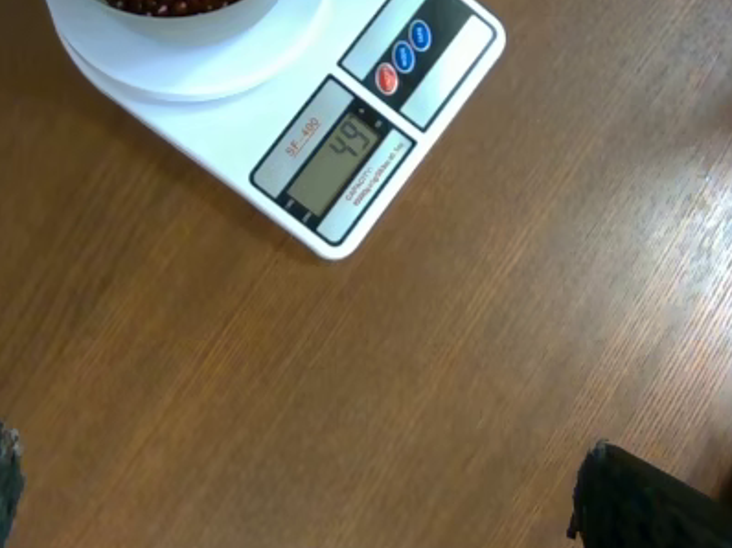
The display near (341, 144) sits 22 cm from the gripper's fingertips.
